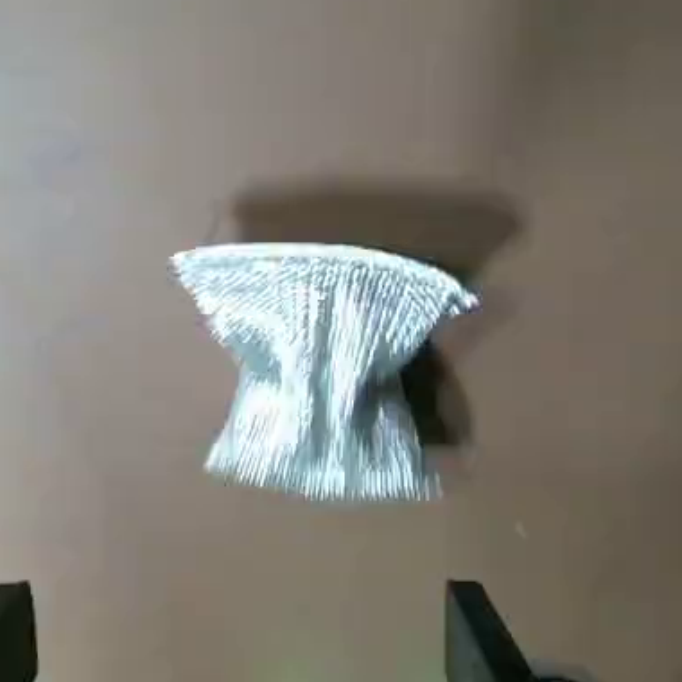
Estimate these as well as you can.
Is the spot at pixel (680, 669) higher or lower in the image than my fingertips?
lower
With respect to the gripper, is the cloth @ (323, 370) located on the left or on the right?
right
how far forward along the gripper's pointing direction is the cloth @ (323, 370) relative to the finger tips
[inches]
3.9 inches
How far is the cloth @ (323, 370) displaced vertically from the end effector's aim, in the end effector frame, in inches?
up by 1.4 inches
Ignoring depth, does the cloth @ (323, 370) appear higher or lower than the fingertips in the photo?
higher
